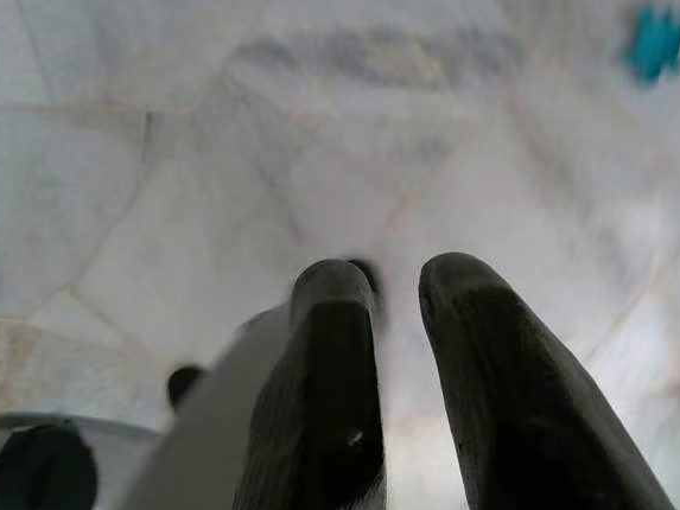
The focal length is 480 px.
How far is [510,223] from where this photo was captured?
1.974 ft

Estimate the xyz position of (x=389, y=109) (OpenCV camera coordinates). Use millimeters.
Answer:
(65, -188, 619)

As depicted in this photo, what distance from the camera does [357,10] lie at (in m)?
0.624

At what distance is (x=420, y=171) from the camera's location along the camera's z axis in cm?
61.4

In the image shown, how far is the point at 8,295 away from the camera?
0.687 m

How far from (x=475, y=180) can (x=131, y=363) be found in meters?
0.529

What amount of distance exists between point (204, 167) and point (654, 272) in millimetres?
597

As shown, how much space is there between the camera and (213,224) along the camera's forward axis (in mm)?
650

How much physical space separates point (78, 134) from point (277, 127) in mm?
287

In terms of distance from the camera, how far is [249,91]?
64.3 cm

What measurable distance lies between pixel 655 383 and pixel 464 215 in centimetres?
31.9

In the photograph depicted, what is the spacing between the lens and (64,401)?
26.64 inches

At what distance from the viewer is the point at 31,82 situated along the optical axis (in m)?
0.687

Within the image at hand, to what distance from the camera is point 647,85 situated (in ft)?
1.891

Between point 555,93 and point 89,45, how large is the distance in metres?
0.636

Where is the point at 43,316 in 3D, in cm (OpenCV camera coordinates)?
(-42.4, 8.8, 68.0)

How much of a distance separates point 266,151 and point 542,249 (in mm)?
382

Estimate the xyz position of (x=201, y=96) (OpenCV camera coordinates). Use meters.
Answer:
(-0.189, -0.216, 0.651)
